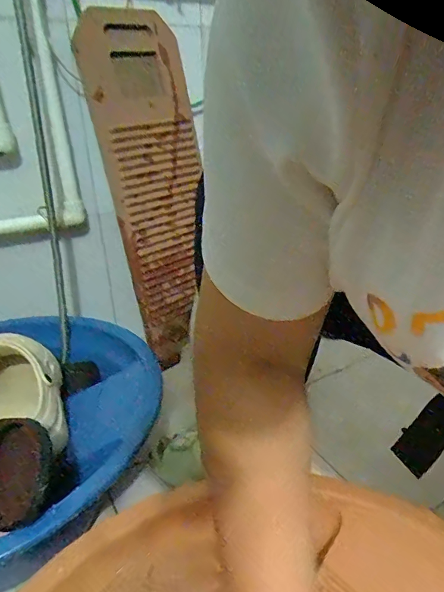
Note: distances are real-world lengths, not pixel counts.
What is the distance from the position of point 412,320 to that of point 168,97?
731 millimetres

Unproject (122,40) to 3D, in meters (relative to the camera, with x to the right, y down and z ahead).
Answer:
(-0.168, -0.431, 0.734)

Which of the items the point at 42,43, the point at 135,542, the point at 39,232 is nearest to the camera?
the point at 135,542

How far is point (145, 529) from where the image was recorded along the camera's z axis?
0.421m

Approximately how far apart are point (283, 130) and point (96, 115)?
404 mm

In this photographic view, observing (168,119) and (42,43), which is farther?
(168,119)

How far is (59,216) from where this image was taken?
76.7 centimetres

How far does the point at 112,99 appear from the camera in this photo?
729 mm

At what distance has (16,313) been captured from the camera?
1028 mm

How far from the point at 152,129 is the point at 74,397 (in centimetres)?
48.2

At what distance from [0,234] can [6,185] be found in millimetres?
88

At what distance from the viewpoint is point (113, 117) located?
28.90 inches

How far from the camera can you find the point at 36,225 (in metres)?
0.870

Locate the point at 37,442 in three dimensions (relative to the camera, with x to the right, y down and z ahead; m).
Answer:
(-0.233, 0.186, 0.545)

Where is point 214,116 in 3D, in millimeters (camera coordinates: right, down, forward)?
(-14, -354, 853)

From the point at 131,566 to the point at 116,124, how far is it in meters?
0.651

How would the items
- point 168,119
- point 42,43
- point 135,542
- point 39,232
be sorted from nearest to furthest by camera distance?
point 135,542 < point 42,43 < point 168,119 < point 39,232

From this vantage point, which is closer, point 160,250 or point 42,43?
point 42,43

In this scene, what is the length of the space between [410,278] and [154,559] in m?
0.379

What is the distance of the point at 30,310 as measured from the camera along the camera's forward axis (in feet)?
3.512

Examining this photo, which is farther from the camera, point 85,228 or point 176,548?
point 85,228

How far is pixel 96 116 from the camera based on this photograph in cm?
71.8

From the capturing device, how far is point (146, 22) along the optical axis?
752 millimetres
